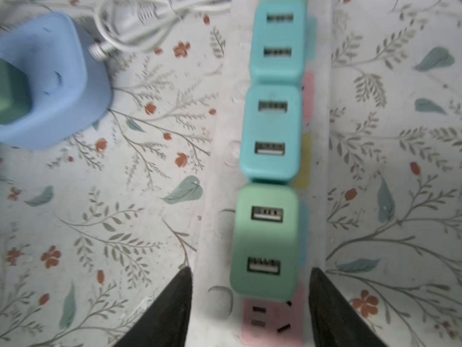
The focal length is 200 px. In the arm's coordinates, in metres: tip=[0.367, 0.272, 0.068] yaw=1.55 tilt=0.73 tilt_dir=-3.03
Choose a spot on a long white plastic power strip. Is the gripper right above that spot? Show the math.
Long white plastic power strip: at (217, 237)
Going straight down, the gripper lands at: (248, 278)
Gap right in the image ≈ -0.022 m
Gap up in the image ≈ 0.015 m
Image right, in the arm's axes = (cos(yaw), sin(yaw)) = (cos(1.55), sin(1.55)) = (0.021, 1.000)
Image up, in the arm's axes = (-sin(yaw), cos(yaw)) = (-1.000, 0.021)
Move = gap right * image right + gap up * image up = -0.022 * (0.021, 1.000) + 0.015 * (-1.000, 0.021) = (-0.015, -0.022) m
New position = tip + move = (0.367, 0.272) + (-0.015, -0.022) = (0.352, 0.250) m
Distance to move = sqrt((-0.015)^2 + (-0.022)^2) = 0.027 m
Lined up (within 0.02 m)? 0.027 >= 0.02, so no
